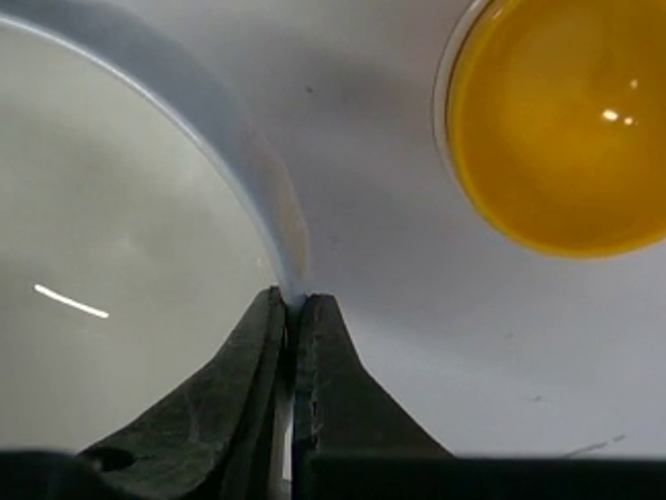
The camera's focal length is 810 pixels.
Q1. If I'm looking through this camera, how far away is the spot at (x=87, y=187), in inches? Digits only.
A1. 7.4

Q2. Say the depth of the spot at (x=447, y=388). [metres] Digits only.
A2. 0.403

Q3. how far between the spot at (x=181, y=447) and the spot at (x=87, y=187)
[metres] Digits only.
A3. 0.122

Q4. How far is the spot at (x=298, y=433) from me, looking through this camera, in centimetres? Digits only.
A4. 8.6

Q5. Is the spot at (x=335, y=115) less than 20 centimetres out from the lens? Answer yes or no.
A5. no

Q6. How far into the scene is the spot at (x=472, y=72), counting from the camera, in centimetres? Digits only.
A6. 25.7

